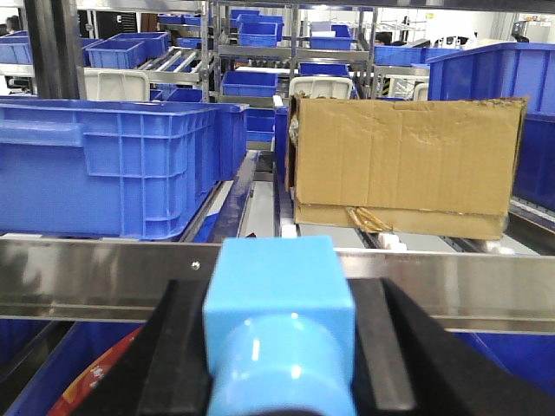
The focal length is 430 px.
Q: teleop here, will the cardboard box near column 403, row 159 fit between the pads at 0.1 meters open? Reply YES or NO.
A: NO
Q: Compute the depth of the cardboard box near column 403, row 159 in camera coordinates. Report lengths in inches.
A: about 23.4 inches
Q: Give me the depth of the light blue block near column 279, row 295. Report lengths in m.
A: about 0.086 meters
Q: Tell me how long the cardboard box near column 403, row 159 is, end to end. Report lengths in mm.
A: about 339 millimeters
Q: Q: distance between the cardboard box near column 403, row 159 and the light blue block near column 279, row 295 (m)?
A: about 0.541 meters
